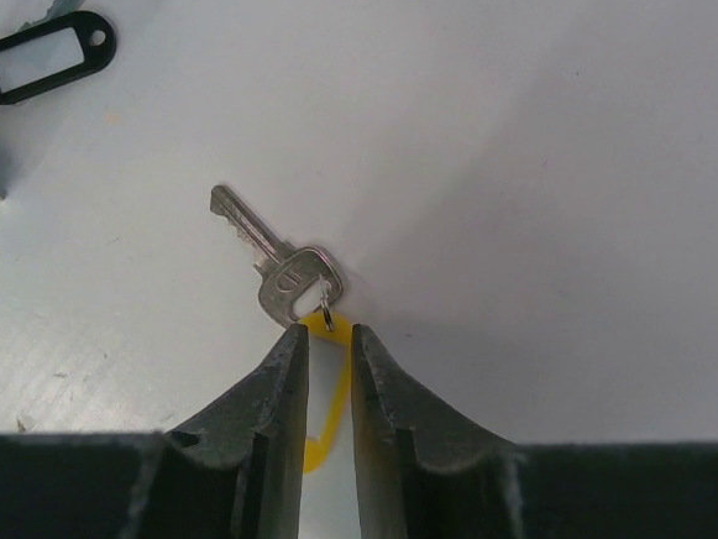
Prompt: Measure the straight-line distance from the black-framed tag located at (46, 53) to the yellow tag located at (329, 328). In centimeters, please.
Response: 13.1

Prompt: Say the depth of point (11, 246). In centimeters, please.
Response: 16.6

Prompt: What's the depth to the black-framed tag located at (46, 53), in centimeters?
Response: 17.2

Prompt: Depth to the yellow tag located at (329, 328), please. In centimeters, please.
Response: 15.7

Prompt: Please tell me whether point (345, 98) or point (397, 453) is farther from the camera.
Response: point (345, 98)

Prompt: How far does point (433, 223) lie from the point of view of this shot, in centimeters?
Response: 16.2

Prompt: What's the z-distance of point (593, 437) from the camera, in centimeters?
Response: 15.2

